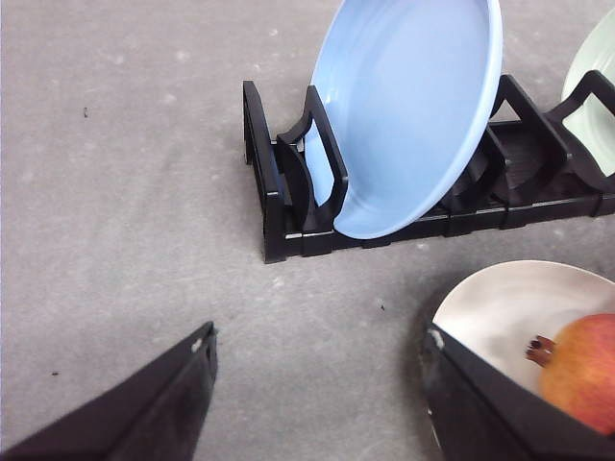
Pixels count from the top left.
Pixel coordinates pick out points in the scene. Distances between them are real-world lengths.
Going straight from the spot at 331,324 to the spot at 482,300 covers 4.4 in.
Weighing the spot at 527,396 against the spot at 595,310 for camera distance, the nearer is the spot at 527,396.
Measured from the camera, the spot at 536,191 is 14.5 in away.
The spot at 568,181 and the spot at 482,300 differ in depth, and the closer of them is the spot at 482,300.
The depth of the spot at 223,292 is 12.5 in.
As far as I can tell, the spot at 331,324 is 12.3 in from the camera.
